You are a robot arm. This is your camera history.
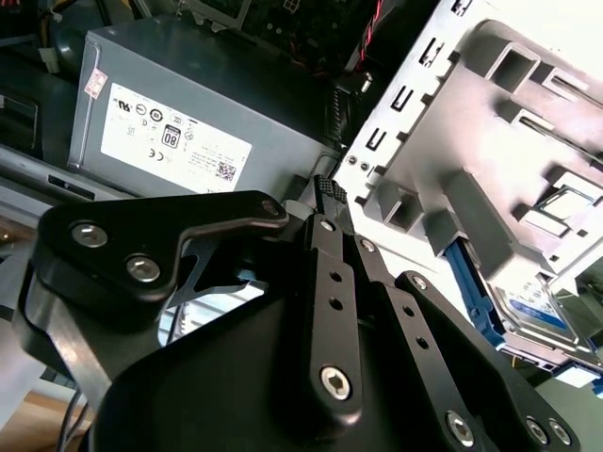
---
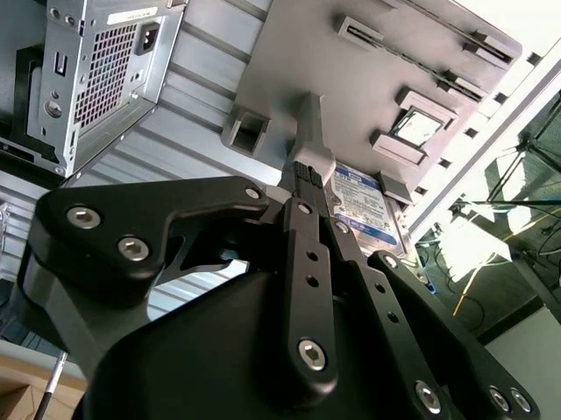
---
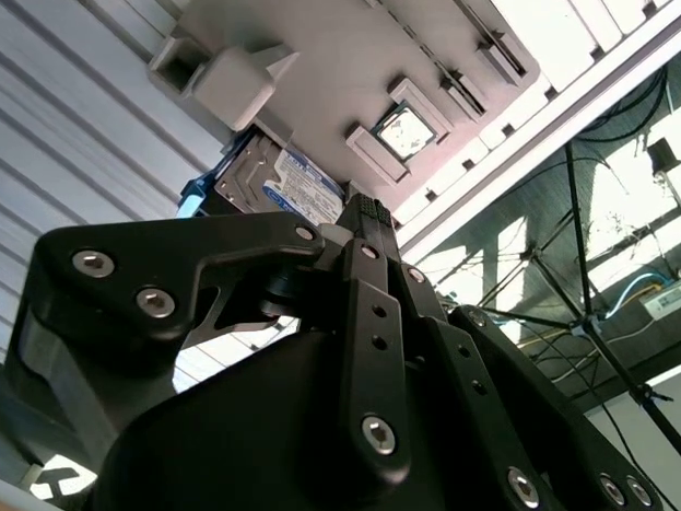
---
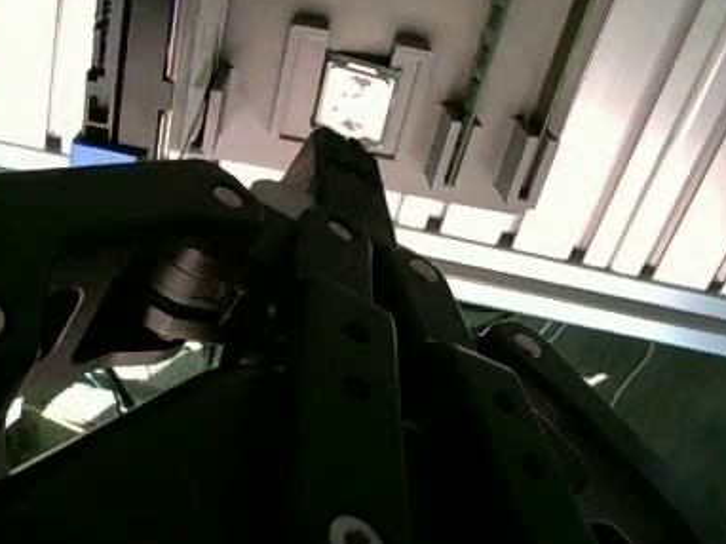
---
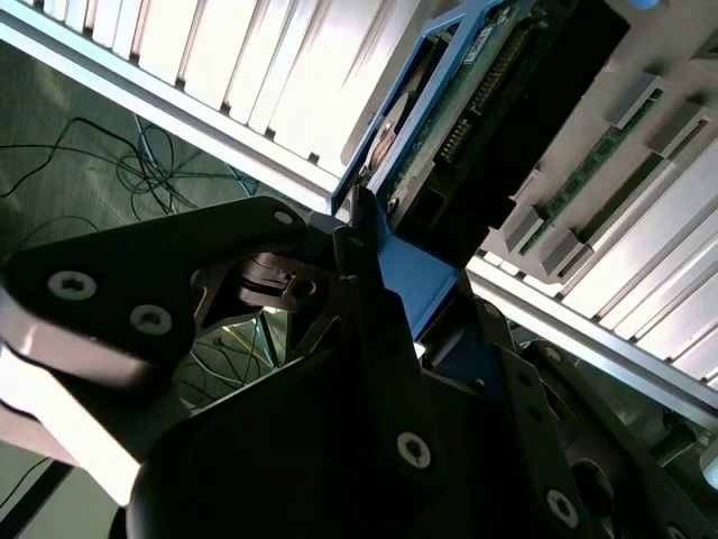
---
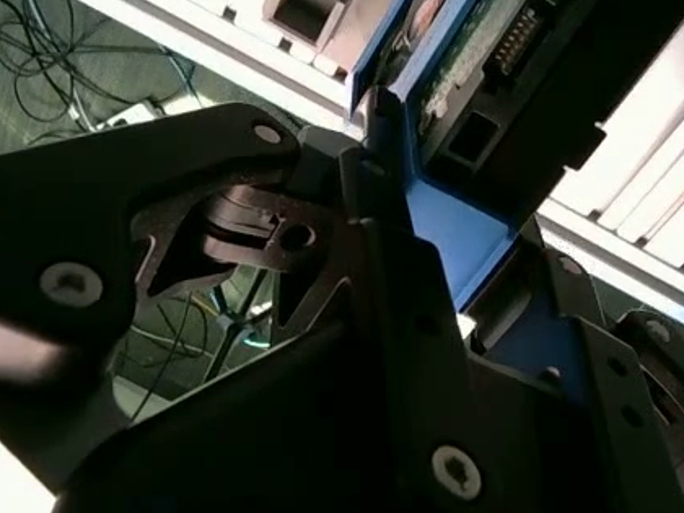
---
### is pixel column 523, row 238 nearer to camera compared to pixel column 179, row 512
No

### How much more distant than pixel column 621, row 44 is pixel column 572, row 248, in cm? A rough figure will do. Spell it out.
Thirty-four centimetres

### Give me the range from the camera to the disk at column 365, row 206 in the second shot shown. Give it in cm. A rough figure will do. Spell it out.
Thirty-two centimetres

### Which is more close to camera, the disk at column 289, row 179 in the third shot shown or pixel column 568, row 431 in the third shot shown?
Pixel column 568, row 431 in the third shot shown

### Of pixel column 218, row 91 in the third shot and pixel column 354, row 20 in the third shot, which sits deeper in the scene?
Pixel column 354, row 20 in the third shot

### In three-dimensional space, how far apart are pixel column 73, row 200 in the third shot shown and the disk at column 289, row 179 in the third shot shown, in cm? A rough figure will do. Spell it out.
Twenty-two centimetres

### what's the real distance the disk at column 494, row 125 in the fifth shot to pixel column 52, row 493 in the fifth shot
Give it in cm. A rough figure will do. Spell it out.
One hundred sixteen centimetres

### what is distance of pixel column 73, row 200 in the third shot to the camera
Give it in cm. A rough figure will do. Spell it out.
Thirty-eight centimetres

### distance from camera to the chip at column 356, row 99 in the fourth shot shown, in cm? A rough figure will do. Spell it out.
Thirty-five centimetres

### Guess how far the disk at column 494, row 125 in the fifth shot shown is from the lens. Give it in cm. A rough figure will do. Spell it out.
Eleven centimetres

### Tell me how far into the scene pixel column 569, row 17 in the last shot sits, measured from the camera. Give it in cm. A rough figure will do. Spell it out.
Eleven centimetres

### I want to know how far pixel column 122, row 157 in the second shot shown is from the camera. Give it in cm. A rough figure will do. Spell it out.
Forty centimetres

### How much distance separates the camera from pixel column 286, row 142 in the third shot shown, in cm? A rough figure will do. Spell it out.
Thirty-one centimetres

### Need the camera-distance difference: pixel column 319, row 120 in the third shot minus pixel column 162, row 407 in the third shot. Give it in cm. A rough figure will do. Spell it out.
Twenty-seven centimetres

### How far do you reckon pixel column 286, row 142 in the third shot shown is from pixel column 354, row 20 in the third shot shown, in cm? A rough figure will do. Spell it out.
Ten centimetres

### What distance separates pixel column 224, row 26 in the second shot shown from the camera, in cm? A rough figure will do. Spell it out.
Thirty-one centimetres

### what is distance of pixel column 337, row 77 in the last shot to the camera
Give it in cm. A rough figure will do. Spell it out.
Forty-two centimetres

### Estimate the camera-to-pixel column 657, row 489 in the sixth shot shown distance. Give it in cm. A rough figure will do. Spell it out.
Eight centimetres

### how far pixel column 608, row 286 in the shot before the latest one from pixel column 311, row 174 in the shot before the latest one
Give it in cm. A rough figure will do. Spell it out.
Twenty-seven centimetres

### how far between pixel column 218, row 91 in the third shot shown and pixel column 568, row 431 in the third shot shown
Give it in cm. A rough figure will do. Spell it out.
Eighteen centimetres

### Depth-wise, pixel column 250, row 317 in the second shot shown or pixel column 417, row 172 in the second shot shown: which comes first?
Pixel column 250, row 317 in the second shot shown

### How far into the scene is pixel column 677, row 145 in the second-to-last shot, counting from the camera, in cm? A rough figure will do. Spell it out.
Twenty-nine centimetres

